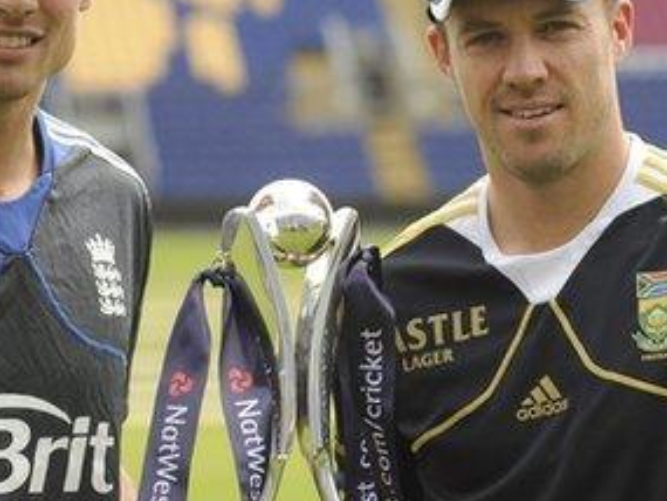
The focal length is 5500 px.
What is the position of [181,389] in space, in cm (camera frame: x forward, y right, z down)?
(789, -22, 20)

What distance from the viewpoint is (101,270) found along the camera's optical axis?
835 cm

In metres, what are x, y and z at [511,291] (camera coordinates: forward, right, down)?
(8.11, 0.26, 0.06)

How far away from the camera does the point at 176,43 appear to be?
249ft

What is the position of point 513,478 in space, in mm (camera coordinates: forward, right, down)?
(7961, 261, 331)

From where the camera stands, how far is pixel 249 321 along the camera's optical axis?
806 cm

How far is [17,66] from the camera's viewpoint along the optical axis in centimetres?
785

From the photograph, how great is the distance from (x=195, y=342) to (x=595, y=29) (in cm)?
73

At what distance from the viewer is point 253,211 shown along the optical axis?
7.90 metres

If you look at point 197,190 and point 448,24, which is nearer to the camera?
point 448,24

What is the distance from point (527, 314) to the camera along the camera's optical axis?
316 inches

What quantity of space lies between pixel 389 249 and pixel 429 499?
495mm

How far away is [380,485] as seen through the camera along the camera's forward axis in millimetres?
8132

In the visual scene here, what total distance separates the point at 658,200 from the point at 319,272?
1.65 ft

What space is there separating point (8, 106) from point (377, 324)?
0.63 metres

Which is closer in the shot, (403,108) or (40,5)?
(40,5)

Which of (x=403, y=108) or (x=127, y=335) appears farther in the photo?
(x=403, y=108)

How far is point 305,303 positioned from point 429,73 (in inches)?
2702

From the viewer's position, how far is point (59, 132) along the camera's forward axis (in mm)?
8647

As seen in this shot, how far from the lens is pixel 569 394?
25.9 feet

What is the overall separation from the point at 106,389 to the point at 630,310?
0.86m
